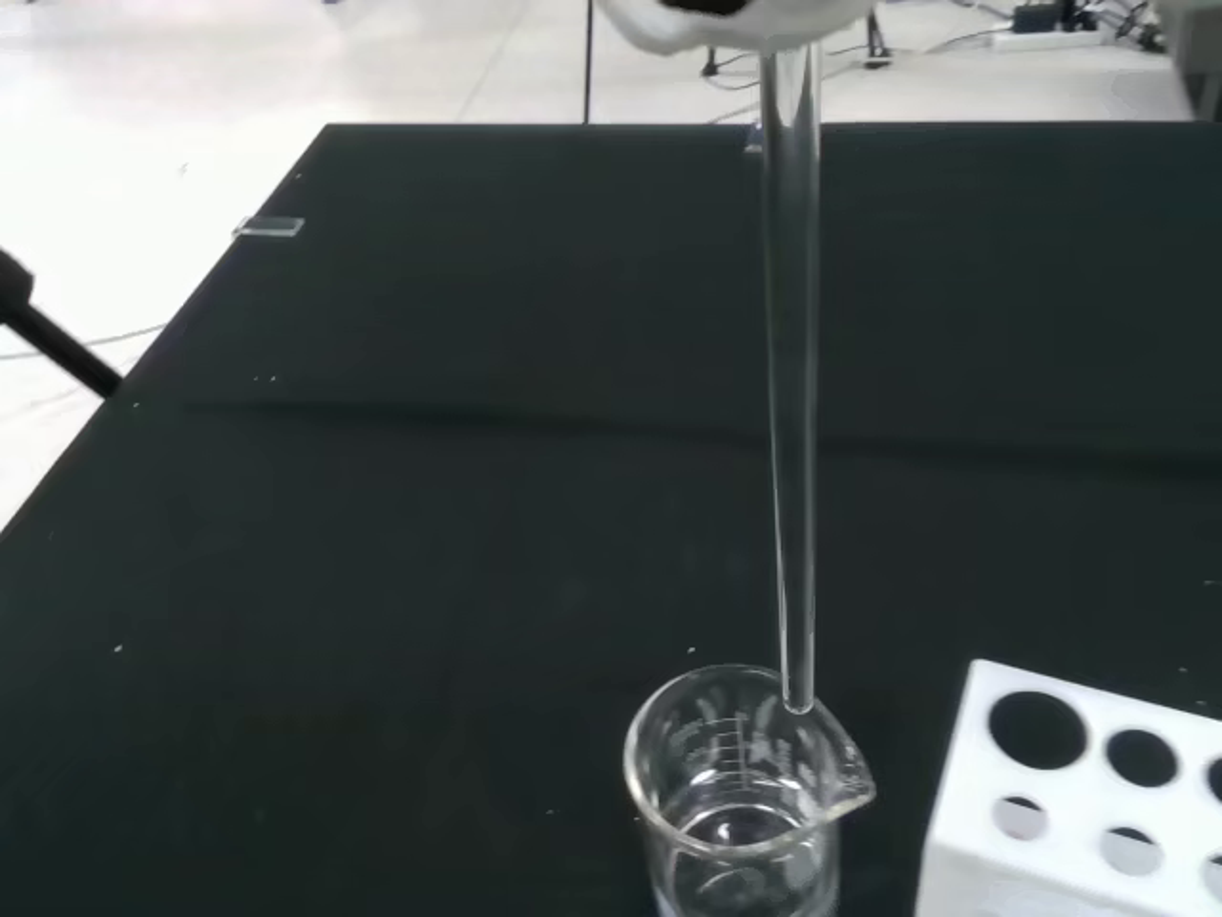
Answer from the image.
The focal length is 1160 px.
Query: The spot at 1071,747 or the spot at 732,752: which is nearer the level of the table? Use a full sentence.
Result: Of the spot at 1071,747 and the spot at 732,752, the spot at 732,752 is lower.
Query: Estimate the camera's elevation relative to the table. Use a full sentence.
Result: The lens's height over the table is 41 cm.
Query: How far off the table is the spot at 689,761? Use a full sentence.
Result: Relative to the table, the height of the spot at 689,761 is 6 cm.
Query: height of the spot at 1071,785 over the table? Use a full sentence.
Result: Measured up from the table, the spot at 1071,785 is at 9 cm.
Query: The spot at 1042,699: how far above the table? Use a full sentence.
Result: Measured up from the table, the spot at 1042,699 is at 8 cm.
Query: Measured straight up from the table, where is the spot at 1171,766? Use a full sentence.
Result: Measured up from the table, the spot at 1171,766 is at 8 cm.
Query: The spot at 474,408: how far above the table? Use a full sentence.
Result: The spot at 474,408 is 0 cm above the table.
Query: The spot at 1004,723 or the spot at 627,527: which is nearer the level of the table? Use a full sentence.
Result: The one that's lower is the spot at 627,527.
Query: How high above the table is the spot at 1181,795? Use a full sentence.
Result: Relative to the table, the height of the spot at 1181,795 is 8 cm.
